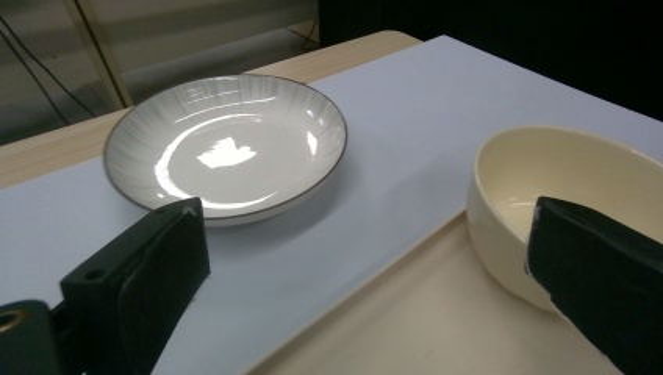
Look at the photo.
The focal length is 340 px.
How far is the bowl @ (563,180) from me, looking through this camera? 230 mm
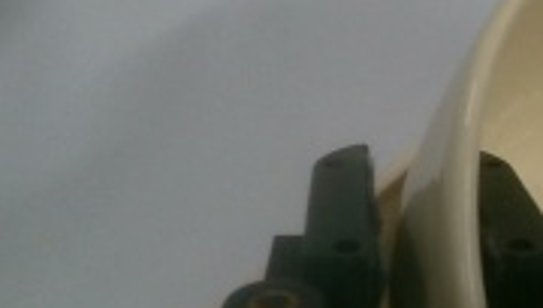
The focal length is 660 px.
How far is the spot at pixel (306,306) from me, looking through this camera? 66 mm
